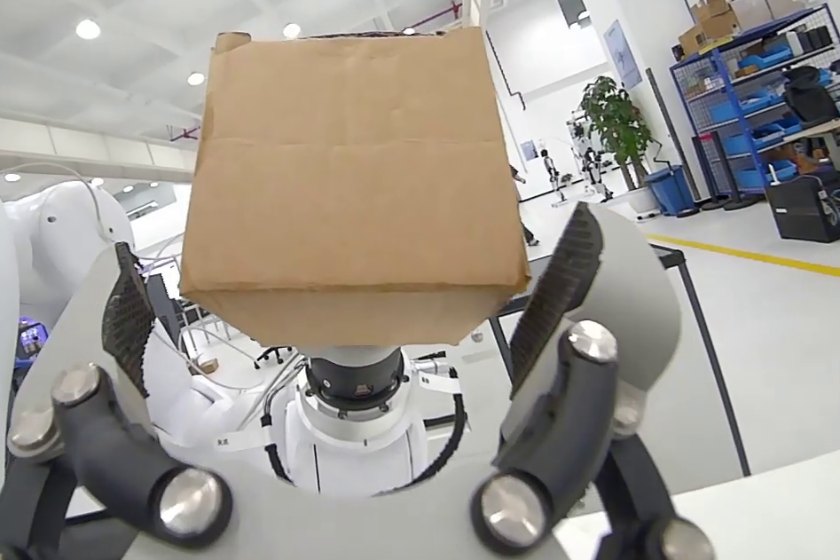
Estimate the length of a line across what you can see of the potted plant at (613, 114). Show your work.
Real size: about 112.3 cm
Edge pixels: (594, 82), (644, 167)
Size in the image = sqrt((644 - 594)^2 + (167 - 82)^2) = 99 px
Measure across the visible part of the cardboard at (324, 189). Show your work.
Real size: about 7.8 cm
Edge pixels: (192, 192), (512, 185)
Size in the image = sqrt((512 - 192)^2 + (192 - 185)^2) = 320 px
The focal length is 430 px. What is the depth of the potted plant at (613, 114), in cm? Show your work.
Distance from the camera = focal length * real size / size in the image = 430 * 112.3 / 99 = 487.8 cm
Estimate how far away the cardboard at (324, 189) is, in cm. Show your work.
Distance from the camera = focal length * real size / size in the image = 430 * 7.8 / 320 = 10.5 cm
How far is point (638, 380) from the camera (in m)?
0.077
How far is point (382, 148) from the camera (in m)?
0.109
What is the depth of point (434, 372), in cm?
29.1
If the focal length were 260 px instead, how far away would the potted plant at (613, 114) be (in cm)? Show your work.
Distance from the camera = focal length * real size / size in the image = 260 * 112.3 / 99 = 294.9 cm
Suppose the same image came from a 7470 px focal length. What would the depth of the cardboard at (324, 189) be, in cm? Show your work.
Distance from the camera = focal length * real size / size in the image = 7470 * 7.8 / 320 = 182.1 cm
